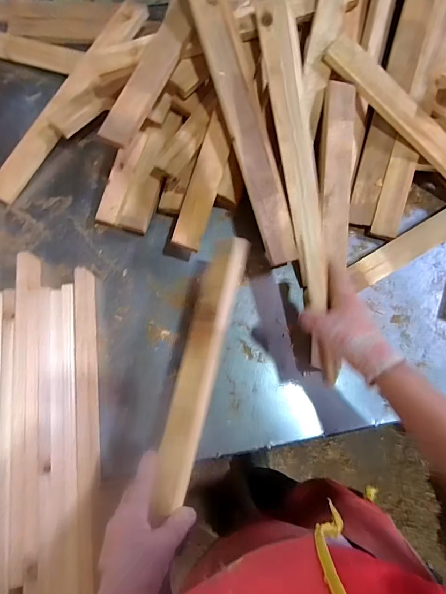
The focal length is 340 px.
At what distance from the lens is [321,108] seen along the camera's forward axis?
628 millimetres

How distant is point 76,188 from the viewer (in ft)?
2.264

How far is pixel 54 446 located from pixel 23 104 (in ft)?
2.274

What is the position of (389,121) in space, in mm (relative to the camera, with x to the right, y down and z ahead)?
(313, -329, 639)

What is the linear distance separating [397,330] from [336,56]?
0.509 meters

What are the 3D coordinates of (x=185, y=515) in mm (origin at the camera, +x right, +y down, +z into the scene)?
(-47, 274, 427)

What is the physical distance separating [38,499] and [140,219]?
47.8 centimetres

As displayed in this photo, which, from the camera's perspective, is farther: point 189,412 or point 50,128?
point 50,128

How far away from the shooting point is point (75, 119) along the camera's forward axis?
2.198ft

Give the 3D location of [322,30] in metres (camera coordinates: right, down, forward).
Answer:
(0.178, -0.480, 0.611)

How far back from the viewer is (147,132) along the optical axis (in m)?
0.673

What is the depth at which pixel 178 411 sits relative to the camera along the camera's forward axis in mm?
466

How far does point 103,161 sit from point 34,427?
0.520 meters

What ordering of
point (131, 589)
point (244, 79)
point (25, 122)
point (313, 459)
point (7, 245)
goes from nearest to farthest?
point (131, 589), point (244, 79), point (7, 245), point (25, 122), point (313, 459)

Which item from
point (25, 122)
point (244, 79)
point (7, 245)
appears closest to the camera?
point (244, 79)

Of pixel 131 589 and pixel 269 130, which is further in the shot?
pixel 269 130

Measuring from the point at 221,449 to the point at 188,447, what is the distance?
5.62 inches

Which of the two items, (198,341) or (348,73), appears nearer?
(198,341)

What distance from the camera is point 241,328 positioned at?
2.023ft

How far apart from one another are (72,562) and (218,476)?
83.0 cm

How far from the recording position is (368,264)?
63.9 cm

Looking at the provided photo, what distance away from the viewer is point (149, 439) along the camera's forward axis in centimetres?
57.3

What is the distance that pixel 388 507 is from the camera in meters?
1.265
